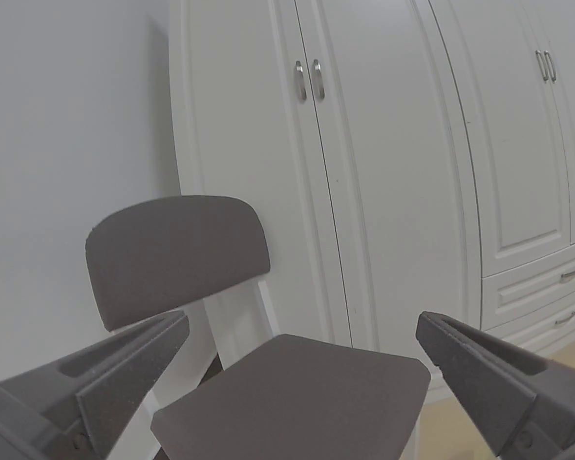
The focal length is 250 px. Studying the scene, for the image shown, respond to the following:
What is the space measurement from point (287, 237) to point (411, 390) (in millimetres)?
435

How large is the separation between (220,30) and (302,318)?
0.845 meters

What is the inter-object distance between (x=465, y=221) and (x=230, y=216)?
606 millimetres

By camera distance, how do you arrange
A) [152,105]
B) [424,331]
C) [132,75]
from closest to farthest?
[424,331]
[132,75]
[152,105]

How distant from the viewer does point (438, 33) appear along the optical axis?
19.70 inches

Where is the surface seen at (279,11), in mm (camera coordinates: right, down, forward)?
(-30, -598, 544)

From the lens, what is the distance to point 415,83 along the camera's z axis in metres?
0.541

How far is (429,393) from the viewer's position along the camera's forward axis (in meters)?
0.702

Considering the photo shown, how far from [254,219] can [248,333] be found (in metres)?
0.342

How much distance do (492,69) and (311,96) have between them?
54.8 centimetres

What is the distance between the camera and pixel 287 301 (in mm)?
684

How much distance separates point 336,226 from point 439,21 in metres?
0.667

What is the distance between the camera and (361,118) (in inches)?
22.73

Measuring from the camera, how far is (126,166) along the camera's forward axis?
0.710 meters

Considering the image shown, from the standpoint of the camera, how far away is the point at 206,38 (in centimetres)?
58.1

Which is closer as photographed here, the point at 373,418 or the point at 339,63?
the point at 373,418

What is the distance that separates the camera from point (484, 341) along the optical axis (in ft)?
0.189

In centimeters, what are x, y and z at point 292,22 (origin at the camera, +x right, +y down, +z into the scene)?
(0.6, -55.8, 54.7)

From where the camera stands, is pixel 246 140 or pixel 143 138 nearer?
pixel 246 140

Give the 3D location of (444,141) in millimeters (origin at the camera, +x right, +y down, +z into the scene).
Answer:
(410, -220, 560)

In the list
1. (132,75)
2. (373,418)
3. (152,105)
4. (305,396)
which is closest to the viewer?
(373,418)

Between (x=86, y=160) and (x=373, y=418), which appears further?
(x=86, y=160)

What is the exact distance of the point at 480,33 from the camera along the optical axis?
47.8 cm
